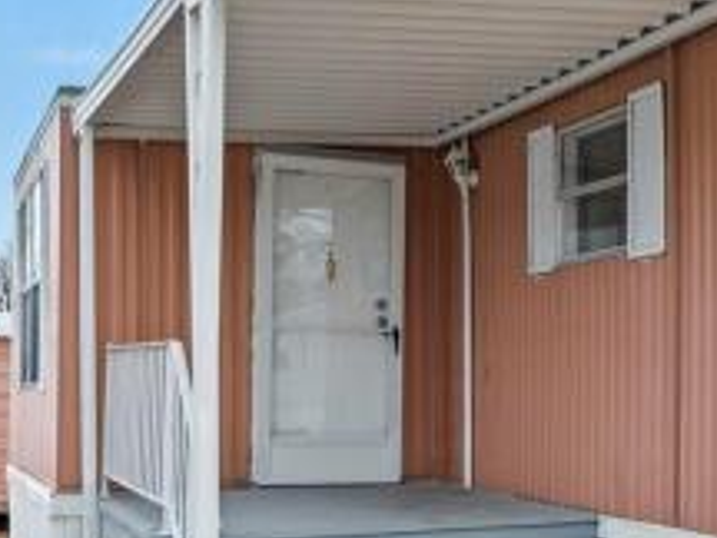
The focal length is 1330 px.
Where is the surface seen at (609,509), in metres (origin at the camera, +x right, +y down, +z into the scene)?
(1.08, 1.04, 5.63)

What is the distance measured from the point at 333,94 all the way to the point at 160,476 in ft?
6.64

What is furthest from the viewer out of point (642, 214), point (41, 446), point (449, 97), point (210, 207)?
point (41, 446)

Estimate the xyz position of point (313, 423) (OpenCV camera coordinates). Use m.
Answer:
(-0.24, 0.87, 7.64)

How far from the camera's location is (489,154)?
280 inches

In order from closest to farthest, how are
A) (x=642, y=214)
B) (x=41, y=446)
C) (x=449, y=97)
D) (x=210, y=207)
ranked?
(x=210, y=207), (x=642, y=214), (x=449, y=97), (x=41, y=446)

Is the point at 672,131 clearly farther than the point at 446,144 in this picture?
No

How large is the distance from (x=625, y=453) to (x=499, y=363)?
1455mm

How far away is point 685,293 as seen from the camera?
5.13 metres

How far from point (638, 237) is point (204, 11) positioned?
6.70 ft

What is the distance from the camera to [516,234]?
673cm

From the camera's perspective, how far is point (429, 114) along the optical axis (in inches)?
273

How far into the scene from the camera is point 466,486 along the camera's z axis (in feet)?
23.7

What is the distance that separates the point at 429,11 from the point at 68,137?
316 centimetres

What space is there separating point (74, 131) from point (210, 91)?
3.09 metres

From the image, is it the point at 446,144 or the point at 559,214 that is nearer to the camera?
the point at 559,214

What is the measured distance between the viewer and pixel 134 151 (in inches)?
297

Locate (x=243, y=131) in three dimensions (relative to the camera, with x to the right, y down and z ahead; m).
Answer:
(-0.60, -0.74, 7.46)

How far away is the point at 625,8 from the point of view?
4882 mm

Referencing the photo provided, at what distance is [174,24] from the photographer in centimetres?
507

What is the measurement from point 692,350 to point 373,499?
217cm

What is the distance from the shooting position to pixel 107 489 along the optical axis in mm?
7350
